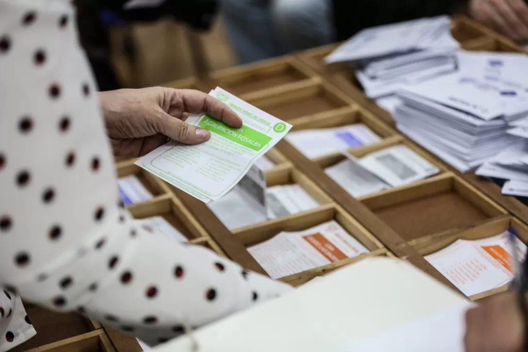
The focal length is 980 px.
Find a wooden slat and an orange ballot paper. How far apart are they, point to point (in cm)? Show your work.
Wooden slat: pixel (360, 212), depth ≈ 124.3 cm
Orange ballot paper: pixel (306, 250), depth ≈ 122.2 cm
Offset in the image plane ≈ 8.4 cm
Depth offset = 124.3 - 122.2 = 2.1 cm
Distance = √(offset in the image plane² + depth offset²) = √(8.4² + 2.1²) = 8.7 cm
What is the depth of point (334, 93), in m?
1.538
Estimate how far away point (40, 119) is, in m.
0.801
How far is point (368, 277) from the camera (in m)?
0.892
